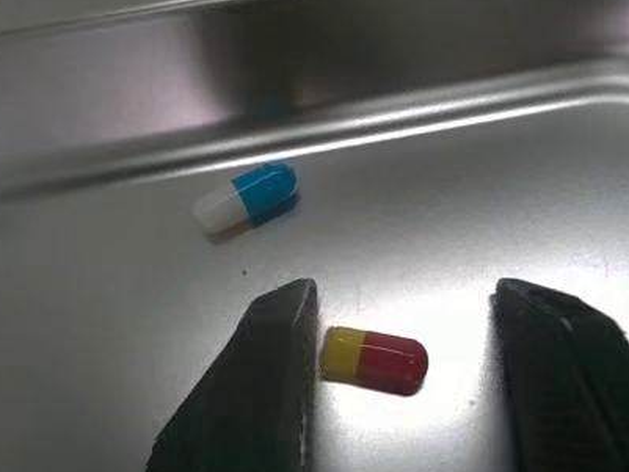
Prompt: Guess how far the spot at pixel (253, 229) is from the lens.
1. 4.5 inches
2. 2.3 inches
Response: 1

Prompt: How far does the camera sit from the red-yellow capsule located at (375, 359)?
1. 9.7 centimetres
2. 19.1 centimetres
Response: 1

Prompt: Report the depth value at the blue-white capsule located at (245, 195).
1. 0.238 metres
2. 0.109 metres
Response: 2

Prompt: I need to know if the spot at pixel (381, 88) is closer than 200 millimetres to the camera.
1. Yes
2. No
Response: 1

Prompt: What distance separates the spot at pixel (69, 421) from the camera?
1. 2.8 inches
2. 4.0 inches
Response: 2

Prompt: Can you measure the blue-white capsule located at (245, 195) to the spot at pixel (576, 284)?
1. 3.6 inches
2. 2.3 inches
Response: 2

